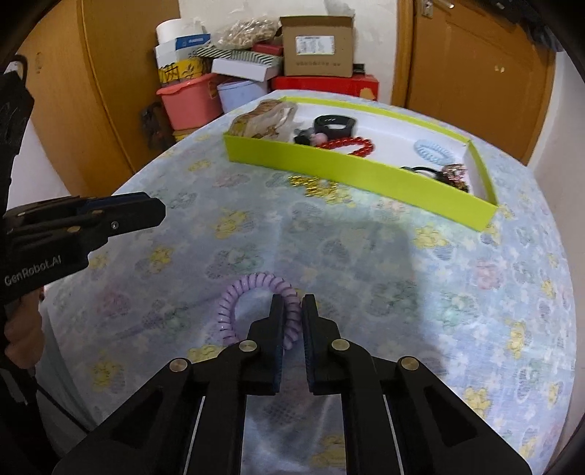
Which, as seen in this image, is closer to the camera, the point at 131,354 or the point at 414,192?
the point at 131,354

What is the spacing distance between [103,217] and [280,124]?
0.217 metres

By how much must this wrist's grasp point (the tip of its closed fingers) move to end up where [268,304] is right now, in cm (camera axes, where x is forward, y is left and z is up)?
(0.2, 1.5, 0.1)

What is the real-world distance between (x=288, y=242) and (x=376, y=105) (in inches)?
14.18

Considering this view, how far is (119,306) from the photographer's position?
13.2cm

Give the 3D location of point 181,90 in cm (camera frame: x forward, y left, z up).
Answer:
(60.3, 40.0, 56.7)

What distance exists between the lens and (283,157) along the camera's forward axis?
0.200 metres

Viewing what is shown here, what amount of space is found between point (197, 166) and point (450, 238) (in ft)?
0.886

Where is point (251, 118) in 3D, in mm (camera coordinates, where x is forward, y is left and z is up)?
(201, 41, 129)

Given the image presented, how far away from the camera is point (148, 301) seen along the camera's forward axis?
0.135 m

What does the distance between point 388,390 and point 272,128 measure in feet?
0.854

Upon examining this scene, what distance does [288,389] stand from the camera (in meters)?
0.100

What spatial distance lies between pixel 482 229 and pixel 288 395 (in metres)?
0.202

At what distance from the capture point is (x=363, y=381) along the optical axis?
0.057 m

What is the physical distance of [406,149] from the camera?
0.232 meters

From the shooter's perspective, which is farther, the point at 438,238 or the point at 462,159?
the point at 462,159

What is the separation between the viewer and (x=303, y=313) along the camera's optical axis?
10.5cm

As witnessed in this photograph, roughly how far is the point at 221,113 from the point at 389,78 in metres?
0.729

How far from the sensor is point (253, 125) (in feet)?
0.670

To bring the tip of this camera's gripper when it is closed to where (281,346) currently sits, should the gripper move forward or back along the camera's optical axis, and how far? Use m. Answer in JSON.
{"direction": "back", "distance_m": 0.049}

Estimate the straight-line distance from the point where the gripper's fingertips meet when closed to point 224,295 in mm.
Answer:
43

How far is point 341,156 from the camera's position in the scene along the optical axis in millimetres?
173

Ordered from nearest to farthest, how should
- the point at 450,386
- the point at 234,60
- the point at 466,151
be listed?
the point at 450,386, the point at 466,151, the point at 234,60

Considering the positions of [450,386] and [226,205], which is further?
[226,205]

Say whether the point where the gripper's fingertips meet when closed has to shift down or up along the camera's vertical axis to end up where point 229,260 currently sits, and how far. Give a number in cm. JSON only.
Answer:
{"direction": "up", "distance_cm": 2.6}

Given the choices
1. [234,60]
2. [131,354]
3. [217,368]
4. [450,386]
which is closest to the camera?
[217,368]

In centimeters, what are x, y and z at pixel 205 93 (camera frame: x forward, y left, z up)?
(66.2, 32.4, 57.1)
